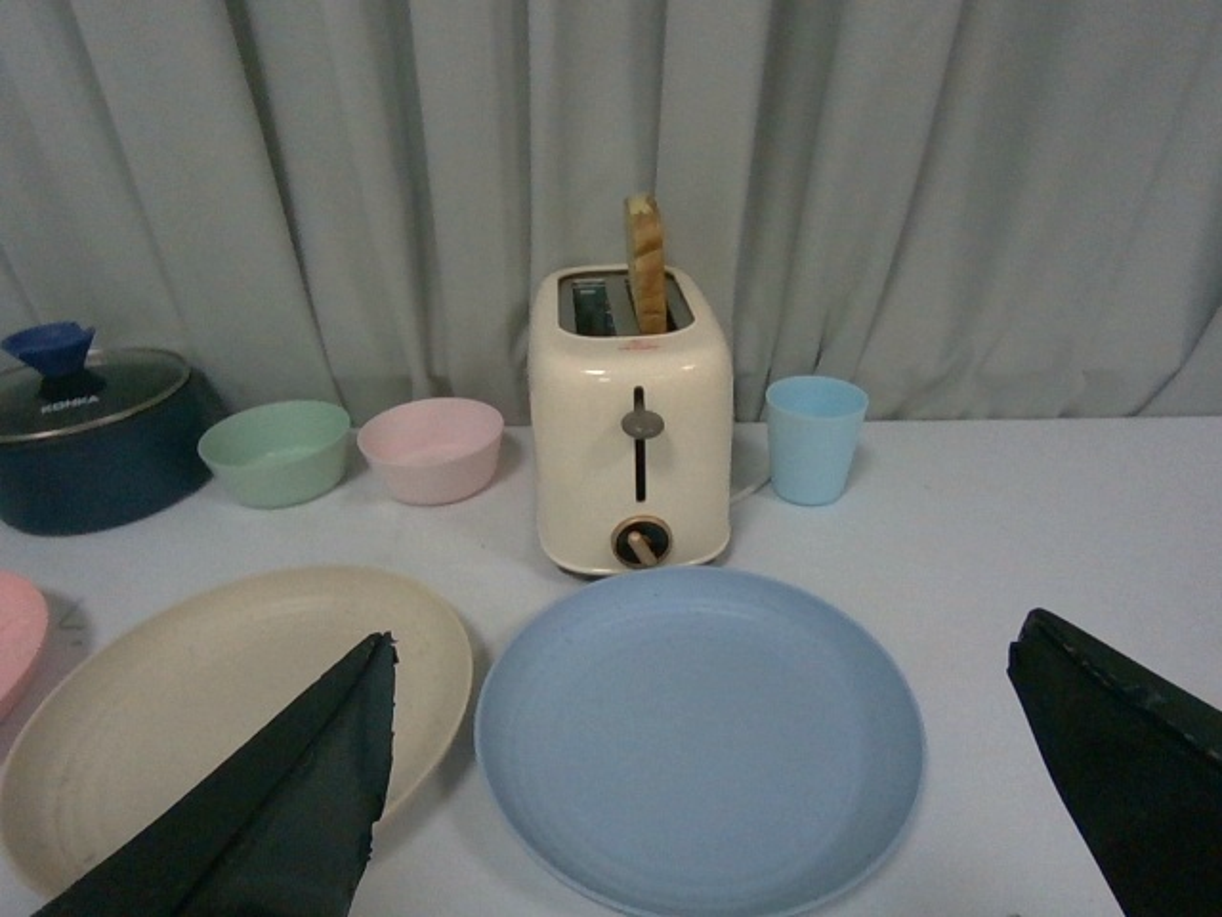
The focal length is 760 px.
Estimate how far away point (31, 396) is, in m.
0.589
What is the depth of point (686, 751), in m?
0.393
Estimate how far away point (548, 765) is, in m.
0.387
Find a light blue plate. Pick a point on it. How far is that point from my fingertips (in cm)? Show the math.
Where the fingertips would meet: pixel (671, 638), depth ≈ 10.0 cm
Light blue plate: pixel (697, 736), depth ≈ 40.1 cm
Forward = object depth − fingertip depth = 40.1 − 10.0 = 30.1 cm
Right of the fingertips ≈ 3.8 cm
Down from the fingertips ≈ 12.0 cm
Distance = √(forward² + right² + down²) = √(30.1² + 3.8² + 12.0²) = 32.6 cm
